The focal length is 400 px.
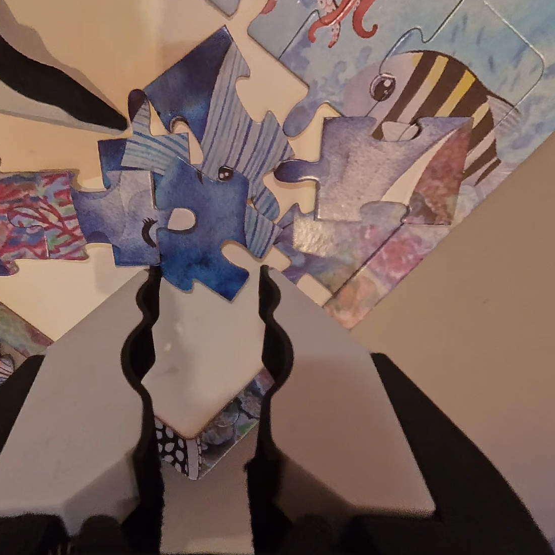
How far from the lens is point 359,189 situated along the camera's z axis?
15.3cm

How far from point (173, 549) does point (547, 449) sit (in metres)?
0.17

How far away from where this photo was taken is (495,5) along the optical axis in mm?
142

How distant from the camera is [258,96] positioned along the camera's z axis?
14.5 centimetres

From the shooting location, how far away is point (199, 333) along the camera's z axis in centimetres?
16.4

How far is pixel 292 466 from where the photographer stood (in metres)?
0.07

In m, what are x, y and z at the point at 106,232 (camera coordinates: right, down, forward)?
(-0.068, -0.018, 0.153)

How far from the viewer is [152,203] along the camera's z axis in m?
0.15

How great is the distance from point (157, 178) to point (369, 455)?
0.12 metres

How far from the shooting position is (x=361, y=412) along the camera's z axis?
81 millimetres

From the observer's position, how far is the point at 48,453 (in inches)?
2.43

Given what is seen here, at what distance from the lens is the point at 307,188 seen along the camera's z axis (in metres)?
0.15

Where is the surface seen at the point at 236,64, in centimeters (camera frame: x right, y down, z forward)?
(-1.5, -7.1, 14.2)

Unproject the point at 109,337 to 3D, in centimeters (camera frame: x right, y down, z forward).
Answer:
(-4.1, 1.4, 9.1)
